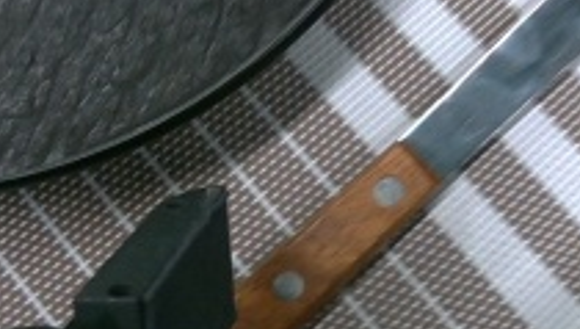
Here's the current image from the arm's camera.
I want to know how far the spot at pixel x=388, y=53 is from the camera.
Answer: roughly 141 millimetres
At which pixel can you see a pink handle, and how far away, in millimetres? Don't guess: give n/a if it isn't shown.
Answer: n/a
I'd like to know the distance between the spot at pixel x=354, y=81 and the spot at pixel x=512, y=291.
Answer: roughly 60 millimetres
